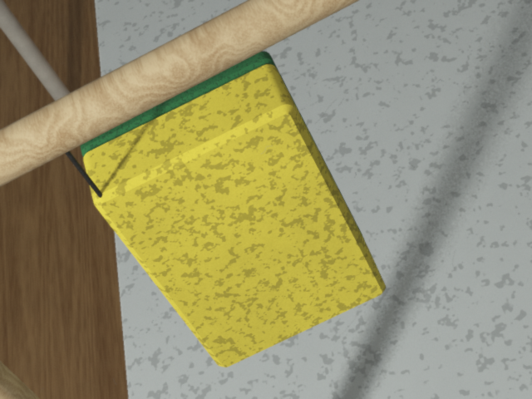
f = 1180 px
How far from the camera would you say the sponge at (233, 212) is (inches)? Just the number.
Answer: 14.8
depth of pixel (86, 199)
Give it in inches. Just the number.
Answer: 72.0
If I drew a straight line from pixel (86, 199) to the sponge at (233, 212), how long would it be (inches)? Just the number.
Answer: 58.2
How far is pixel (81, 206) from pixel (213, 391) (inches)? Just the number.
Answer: 47.1
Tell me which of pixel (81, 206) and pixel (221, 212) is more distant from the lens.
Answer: pixel (81, 206)
